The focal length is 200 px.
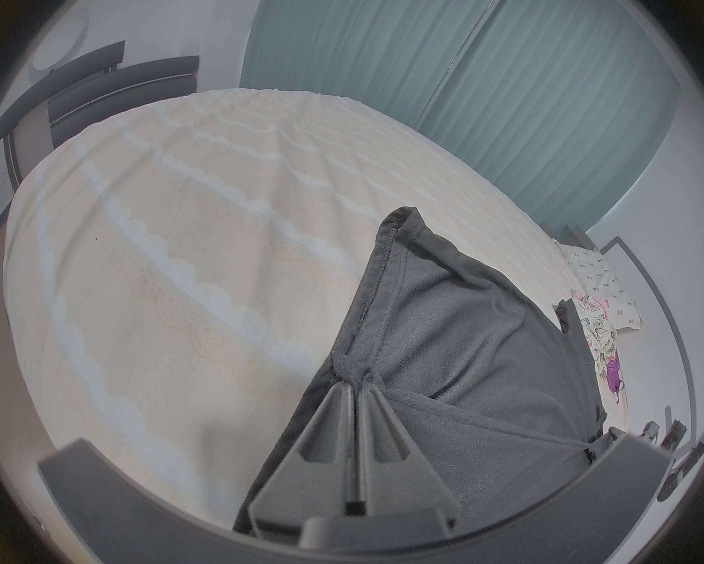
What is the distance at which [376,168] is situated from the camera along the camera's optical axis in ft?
0.93

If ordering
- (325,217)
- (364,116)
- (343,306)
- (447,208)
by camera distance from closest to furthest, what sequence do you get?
(343,306) → (325,217) → (447,208) → (364,116)

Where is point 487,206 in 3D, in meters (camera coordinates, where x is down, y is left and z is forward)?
(-0.211, -0.378, 0.465)

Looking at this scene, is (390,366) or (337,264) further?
(337,264)

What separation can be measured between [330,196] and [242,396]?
17.9cm

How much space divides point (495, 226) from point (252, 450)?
52.4 centimetres

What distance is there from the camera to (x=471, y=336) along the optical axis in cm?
14.4

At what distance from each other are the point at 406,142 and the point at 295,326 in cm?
67.2

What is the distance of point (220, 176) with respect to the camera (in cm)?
15.1

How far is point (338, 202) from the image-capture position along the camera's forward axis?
0.19 m

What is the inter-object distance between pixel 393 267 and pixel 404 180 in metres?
0.22

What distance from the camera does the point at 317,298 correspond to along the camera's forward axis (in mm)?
122

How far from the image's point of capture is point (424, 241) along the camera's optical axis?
0.17 metres

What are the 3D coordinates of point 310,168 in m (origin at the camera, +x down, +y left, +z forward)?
(-0.130, 0.048, 0.206)

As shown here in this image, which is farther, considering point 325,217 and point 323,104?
point 323,104

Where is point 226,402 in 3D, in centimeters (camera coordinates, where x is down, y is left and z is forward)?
(5.5, 5.7, 7.2)

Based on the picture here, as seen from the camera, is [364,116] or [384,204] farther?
[364,116]

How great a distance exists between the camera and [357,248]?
16.0 cm

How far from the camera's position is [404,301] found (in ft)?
0.45

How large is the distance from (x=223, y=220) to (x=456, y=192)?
453mm

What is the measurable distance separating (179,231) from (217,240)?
0.098 ft

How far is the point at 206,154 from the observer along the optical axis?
0.540 ft

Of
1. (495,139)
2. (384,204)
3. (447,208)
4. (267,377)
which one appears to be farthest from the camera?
(495,139)
